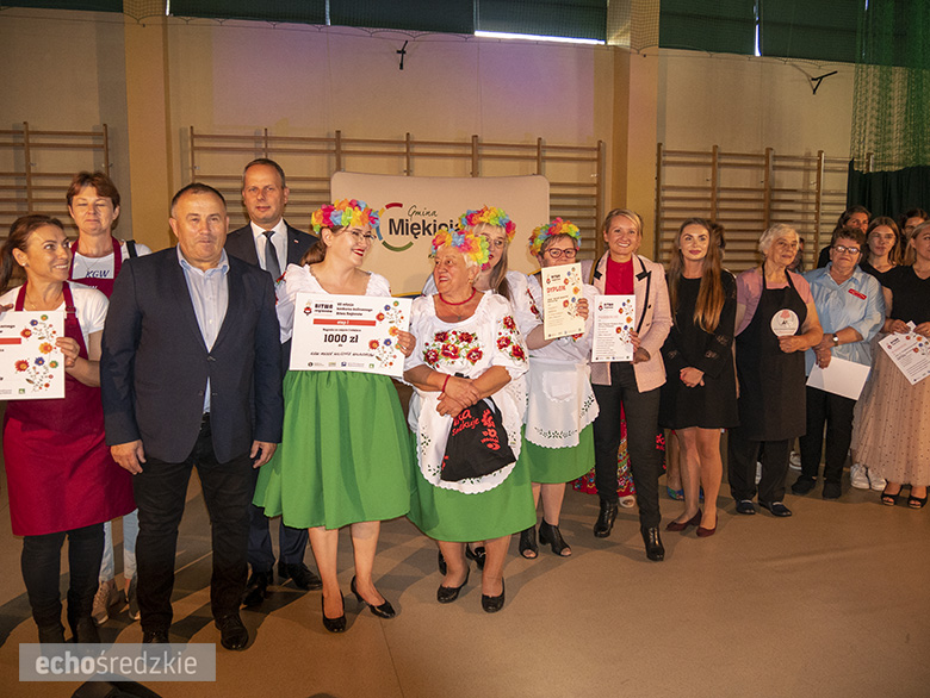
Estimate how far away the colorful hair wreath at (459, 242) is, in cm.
303.6
